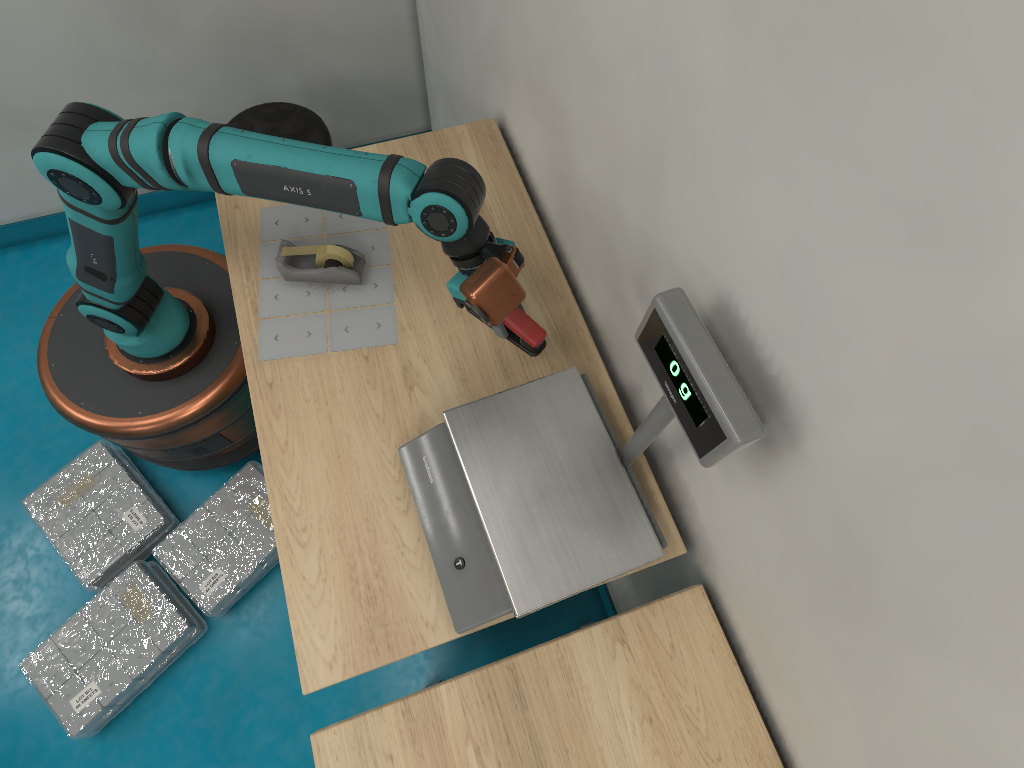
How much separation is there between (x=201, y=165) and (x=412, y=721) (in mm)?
812

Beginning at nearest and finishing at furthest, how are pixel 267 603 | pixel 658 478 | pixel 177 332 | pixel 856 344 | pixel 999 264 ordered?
pixel 999 264 → pixel 856 344 → pixel 658 478 → pixel 177 332 → pixel 267 603

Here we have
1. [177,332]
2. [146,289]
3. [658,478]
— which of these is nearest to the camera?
[658,478]

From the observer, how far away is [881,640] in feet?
1.71

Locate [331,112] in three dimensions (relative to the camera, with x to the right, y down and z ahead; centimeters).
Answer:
(-67.2, -101.1, 205.4)

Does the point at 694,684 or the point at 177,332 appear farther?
the point at 177,332

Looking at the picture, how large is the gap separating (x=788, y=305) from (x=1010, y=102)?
228 millimetres

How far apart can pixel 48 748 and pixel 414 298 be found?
1.62 m

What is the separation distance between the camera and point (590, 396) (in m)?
0.88

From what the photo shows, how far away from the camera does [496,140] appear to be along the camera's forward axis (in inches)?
48.00

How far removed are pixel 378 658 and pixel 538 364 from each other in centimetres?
54.1

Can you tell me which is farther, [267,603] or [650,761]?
[267,603]

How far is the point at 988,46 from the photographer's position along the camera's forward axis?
29.8 cm

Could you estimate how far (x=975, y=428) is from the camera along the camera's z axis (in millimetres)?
369

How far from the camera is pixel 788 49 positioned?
1.395ft

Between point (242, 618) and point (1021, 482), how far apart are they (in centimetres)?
181.1

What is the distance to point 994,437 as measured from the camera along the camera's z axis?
35.8 centimetres

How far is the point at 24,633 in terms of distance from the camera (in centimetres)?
159.4

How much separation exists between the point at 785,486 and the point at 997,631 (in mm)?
218

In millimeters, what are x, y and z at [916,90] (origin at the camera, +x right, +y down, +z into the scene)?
(250, -181, 341)

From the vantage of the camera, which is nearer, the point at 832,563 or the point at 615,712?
the point at 832,563

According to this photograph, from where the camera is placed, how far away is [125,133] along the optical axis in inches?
28.78

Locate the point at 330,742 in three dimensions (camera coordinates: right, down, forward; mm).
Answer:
(-254, 501, 772)
